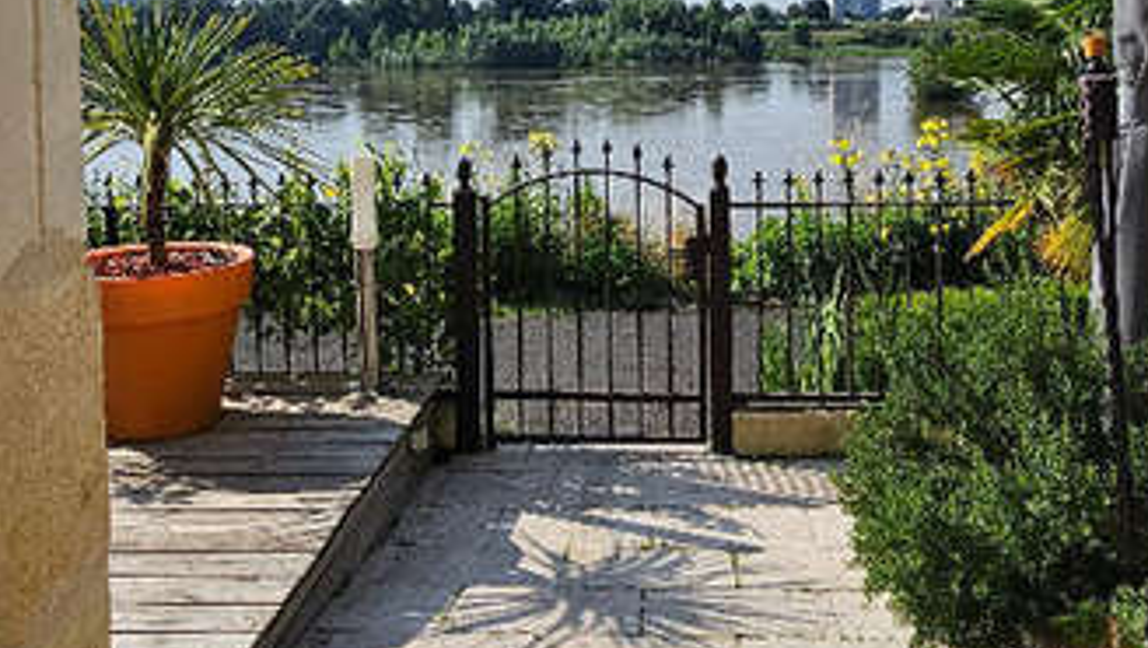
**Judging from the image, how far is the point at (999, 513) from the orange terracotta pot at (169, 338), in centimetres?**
211.9 cm.

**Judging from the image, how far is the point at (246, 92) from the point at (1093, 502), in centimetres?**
249.5 cm.

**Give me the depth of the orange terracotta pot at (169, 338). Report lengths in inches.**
147.2 in.

